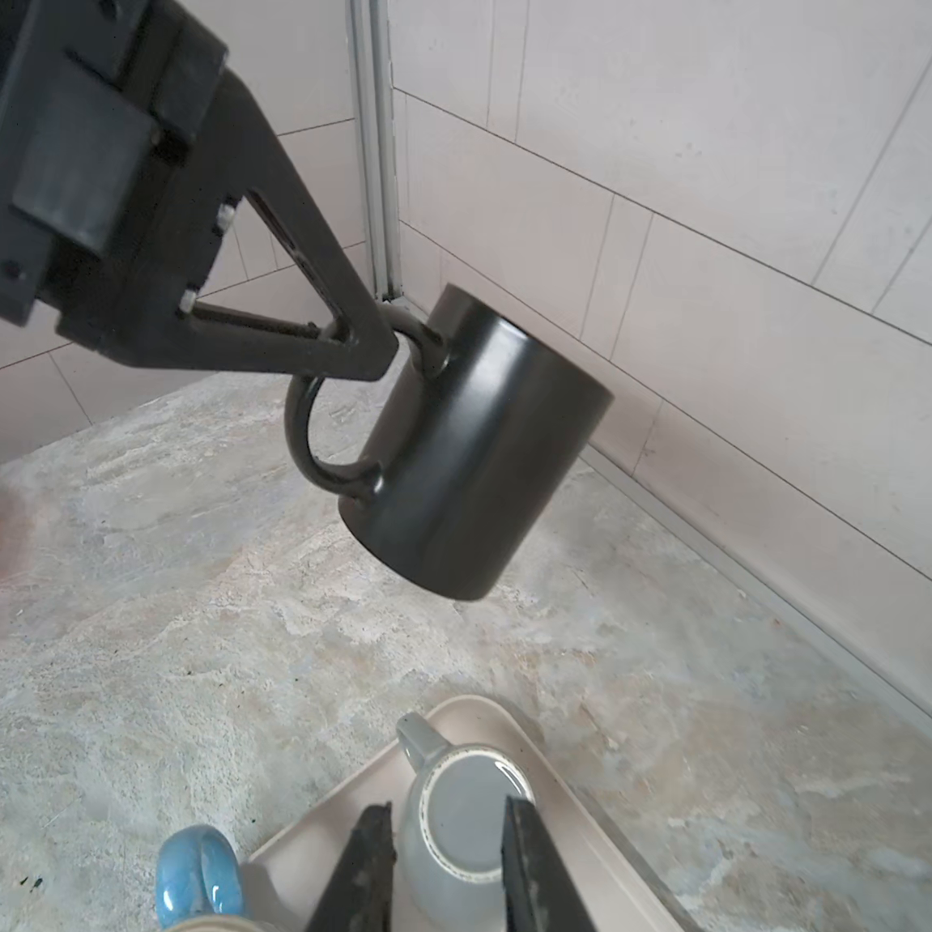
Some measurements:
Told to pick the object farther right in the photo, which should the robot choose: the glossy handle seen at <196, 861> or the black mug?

the black mug

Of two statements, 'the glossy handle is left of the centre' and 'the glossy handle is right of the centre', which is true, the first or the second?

the first

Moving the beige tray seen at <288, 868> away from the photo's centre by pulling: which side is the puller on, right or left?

left

